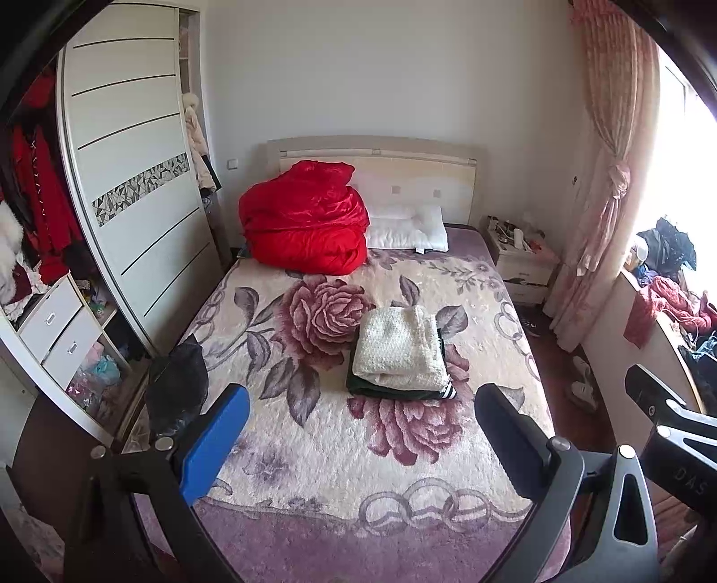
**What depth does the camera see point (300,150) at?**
157.6 centimetres

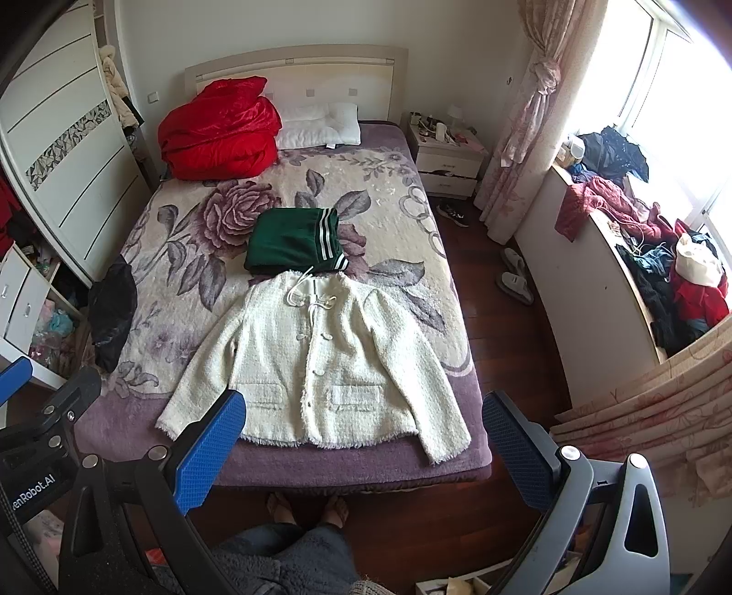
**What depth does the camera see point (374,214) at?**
110.5 centimetres

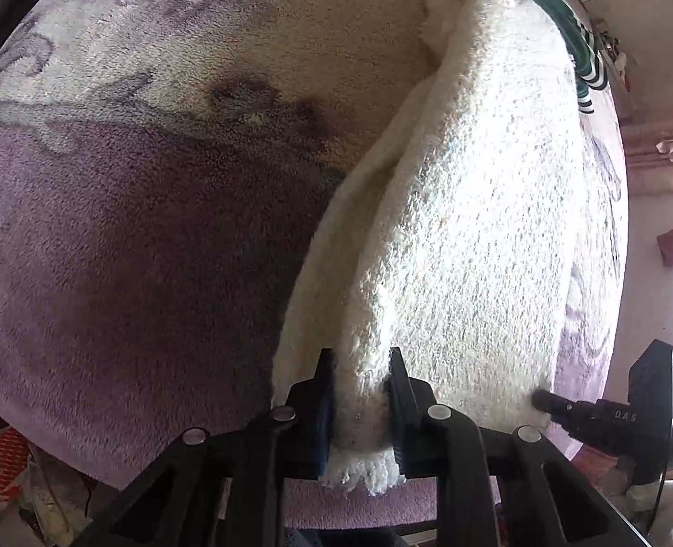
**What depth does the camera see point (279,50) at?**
14.1 centimetres

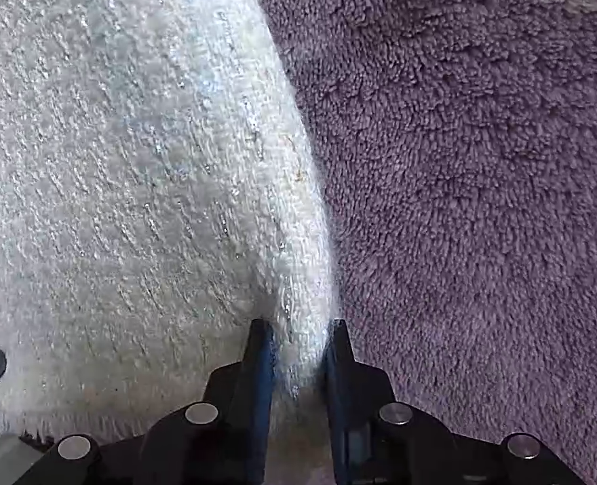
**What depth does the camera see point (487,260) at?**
14.1 centimetres

